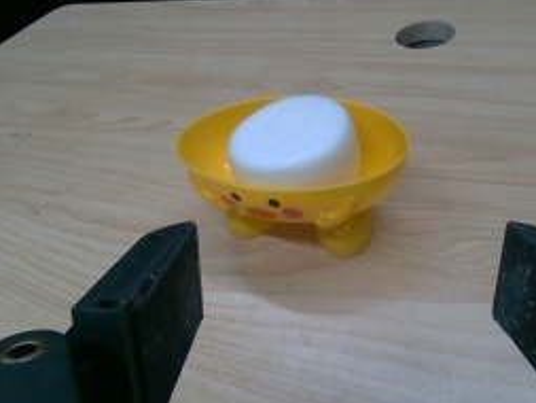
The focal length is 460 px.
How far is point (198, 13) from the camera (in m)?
0.529
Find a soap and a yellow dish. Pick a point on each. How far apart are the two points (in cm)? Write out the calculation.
Soap: pixel (297, 141), depth ≈ 21.8 cm
Yellow dish: pixel (333, 204), depth ≈ 21.0 cm
Gap across the image ≈ 3.5 cm
Depth gap = 21.8 − 21.0 = 0.8 cm
Distance = √(gap across the image² + depth gap²) = √(3.5² + 0.8²) = 3.6 cm
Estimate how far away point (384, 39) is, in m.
0.406
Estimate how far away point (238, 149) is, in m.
0.223
